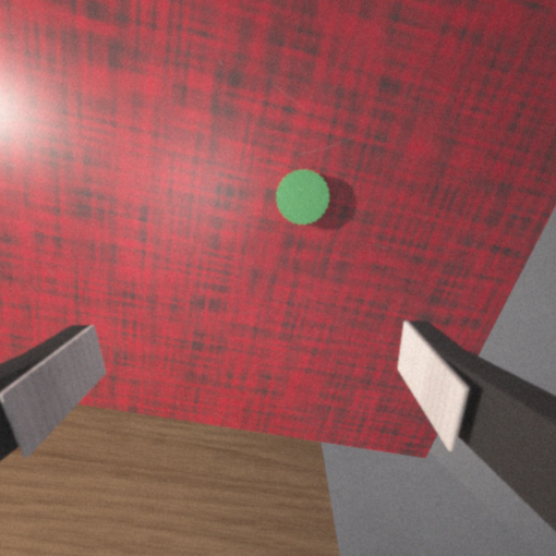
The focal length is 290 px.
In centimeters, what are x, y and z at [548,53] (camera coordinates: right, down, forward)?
(16.6, -13.7, 17.2)

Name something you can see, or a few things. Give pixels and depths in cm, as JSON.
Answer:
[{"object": "cap", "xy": [302, 196], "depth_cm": 18.7}]

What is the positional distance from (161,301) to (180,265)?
3.4 centimetres

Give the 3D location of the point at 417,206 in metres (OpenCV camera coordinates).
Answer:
(0.099, -0.051, 0.202)

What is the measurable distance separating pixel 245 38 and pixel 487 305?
0.841 ft

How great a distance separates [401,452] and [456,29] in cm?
33.8

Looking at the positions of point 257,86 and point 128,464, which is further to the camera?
point 128,464

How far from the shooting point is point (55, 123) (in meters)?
0.19

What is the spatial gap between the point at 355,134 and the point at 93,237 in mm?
197

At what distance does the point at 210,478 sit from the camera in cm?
51.1

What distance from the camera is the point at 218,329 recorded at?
0.23 metres

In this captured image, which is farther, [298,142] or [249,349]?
[249,349]

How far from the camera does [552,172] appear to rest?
0.20 m

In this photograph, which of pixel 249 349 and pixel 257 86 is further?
pixel 249 349

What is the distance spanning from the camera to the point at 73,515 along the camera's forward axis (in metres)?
0.42

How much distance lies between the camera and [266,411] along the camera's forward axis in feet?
0.86

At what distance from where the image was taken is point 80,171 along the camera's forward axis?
19.5 cm

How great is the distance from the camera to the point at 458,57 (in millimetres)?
173
